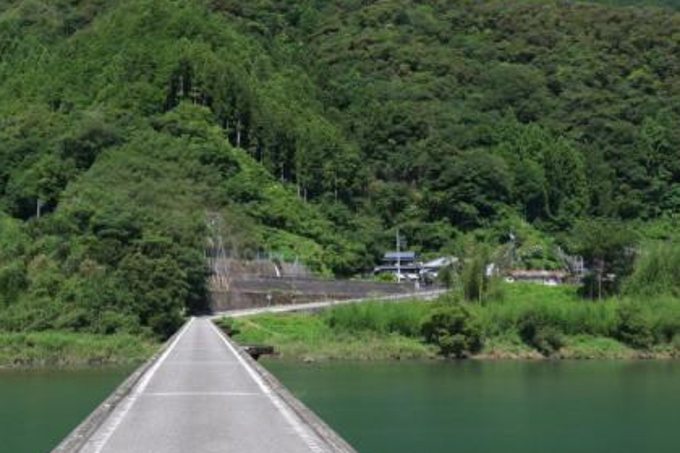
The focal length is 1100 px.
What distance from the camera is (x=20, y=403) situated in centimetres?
2858

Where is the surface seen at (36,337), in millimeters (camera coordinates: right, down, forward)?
(-11741, 4312, 41985)

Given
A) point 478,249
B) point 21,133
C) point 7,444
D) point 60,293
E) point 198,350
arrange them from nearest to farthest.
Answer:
point 7,444
point 198,350
point 60,293
point 478,249
point 21,133

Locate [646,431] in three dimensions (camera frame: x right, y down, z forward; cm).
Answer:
(679, 454, 2612)

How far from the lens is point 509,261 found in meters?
69.1

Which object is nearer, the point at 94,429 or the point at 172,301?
the point at 94,429

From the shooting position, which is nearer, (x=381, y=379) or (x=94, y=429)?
(x=94, y=429)

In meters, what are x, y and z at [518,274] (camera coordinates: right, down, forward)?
(10.62, 2.78, 68.42)

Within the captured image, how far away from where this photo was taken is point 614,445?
23.6m

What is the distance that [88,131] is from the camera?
7048 cm

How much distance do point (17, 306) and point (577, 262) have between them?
3714cm

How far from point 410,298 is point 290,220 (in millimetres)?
19557

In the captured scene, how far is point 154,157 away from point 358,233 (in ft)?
48.3

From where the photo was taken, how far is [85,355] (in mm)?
41020

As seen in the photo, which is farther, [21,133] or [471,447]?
[21,133]

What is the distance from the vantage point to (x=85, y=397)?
30.0m

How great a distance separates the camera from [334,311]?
50.3m

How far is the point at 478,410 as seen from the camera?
29.3 metres

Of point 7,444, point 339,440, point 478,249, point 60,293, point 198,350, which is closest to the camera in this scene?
point 339,440

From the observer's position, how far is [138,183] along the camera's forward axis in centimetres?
6524

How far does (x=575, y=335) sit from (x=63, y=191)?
32.0 metres

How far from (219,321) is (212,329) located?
4.28 m

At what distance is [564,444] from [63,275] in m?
28.1
